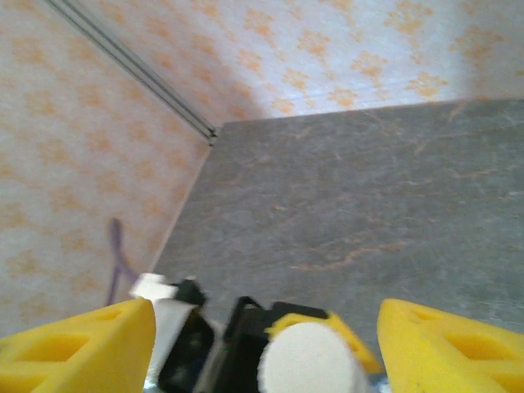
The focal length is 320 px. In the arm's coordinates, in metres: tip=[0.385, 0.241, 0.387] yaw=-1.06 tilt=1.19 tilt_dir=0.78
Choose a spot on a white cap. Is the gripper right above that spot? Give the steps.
White cap: at (311, 360)
Where the gripper would land: (346, 349)
Offset right in the picture ≈ -0.014 m
Offset up in the picture ≈ -0.003 m
Picture right, in the arm's axes = (cos(yaw), sin(yaw)) = (cos(-1.06), sin(-1.06)) = (0.489, -0.872)
Picture up, in the arm's axes = (-sin(yaw), cos(yaw)) = (0.872, 0.489)
Move = offset right · picture right + offset up · picture up = -0.014 · (0.489, -0.872) + (-0.003) · (0.872, 0.489) = (-0.009, 0.011) m
New position = tip + move = (0.385, 0.241) + (-0.009, 0.011) = (0.376, 0.252) m
Distance to move = √((-0.009)² + 0.011²) = 0.014 m
Lined up (within 0.02 m)? 0.014 < 0.02, so yes
